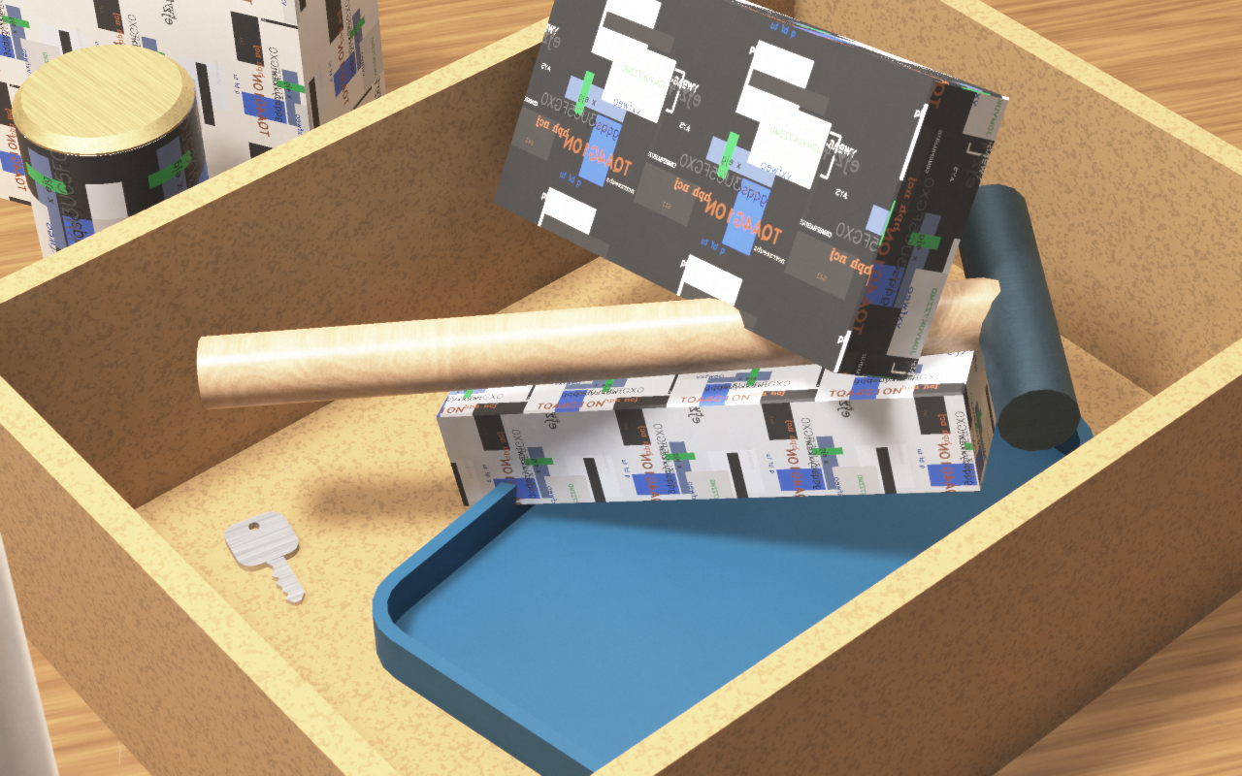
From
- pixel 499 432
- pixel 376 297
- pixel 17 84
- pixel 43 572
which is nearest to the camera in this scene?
pixel 43 572

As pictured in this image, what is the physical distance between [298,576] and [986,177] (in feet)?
1.01

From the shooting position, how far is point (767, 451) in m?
0.85

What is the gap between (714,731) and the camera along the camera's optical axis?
67.9cm

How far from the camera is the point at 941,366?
834mm

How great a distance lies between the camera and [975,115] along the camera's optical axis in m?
0.80

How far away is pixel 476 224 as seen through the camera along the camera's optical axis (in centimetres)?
95.4

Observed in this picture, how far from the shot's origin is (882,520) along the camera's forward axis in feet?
2.94

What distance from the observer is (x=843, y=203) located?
80.4cm

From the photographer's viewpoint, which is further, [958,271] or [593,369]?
[958,271]

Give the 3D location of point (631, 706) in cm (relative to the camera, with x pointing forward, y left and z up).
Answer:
(83.4, -0.3, -10.7)

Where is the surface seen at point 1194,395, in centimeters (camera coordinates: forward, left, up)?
(77.7, -17.9, -0.2)

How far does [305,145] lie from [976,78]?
0.847 ft

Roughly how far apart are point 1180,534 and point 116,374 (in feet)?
1.21

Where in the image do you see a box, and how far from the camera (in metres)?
(755, 169), 0.832 metres

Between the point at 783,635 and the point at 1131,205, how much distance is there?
8.19 inches

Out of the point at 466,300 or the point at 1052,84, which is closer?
the point at 1052,84

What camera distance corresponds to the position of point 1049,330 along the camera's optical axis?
2.676 ft
